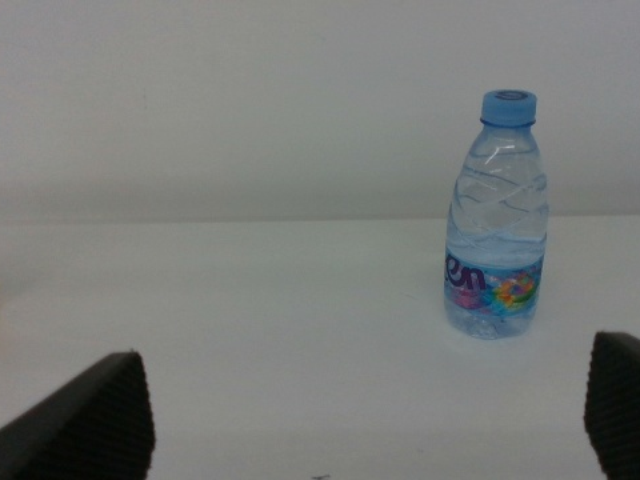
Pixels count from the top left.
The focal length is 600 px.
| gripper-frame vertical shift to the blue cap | Up: 25 mm |
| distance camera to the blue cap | 356 mm |
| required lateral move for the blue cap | Right |
